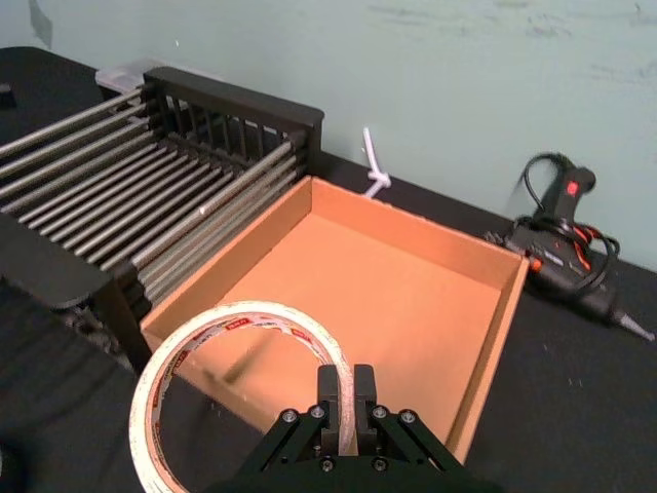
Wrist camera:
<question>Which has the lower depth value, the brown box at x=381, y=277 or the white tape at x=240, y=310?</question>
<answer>the white tape</answer>
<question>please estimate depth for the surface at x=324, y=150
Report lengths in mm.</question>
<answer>491 mm</answer>
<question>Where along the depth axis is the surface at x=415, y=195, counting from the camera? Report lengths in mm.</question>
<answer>424 mm</answer>
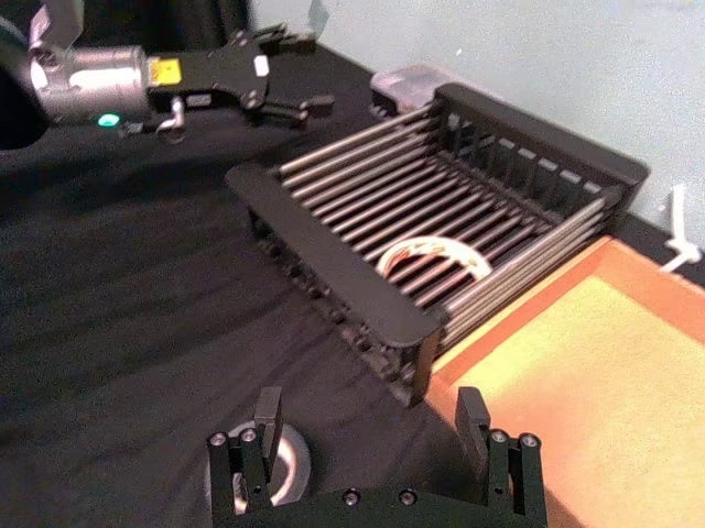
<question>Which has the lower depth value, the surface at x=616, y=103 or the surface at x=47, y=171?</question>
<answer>the surface at x=616, y=103</answer>
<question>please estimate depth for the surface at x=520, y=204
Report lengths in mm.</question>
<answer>421 mm</answer>
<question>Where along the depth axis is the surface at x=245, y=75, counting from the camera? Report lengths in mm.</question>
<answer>367 mm</answer>
